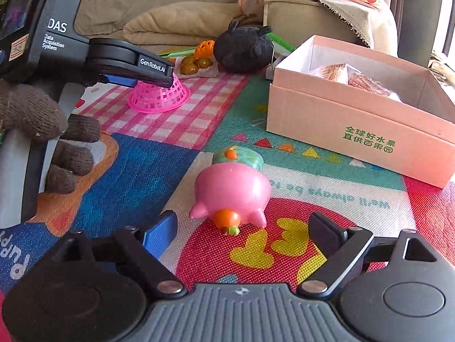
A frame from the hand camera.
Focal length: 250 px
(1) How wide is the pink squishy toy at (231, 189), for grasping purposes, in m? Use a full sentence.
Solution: The true width of the pink squishy toy at (231, 189) is 0.046 m.
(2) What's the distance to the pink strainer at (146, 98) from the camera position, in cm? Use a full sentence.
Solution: The distance from the camera to the pink strainer at (146, 98) is 26.2 cm.
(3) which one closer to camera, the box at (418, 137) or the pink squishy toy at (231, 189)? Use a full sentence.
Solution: The box at (418, 137) and the pink squishy toy at (231, 189) differ in depth, and the closer of them is the pink squishy toy.
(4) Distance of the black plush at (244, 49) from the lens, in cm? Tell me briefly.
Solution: The depth of the black plush at (244, 49) is 32.6 cm.
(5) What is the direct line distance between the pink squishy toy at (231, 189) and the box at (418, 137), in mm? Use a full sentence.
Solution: The estimated distance from the box at (418, 137) to the pink squishy toy at (231, 189) is 166 mm.
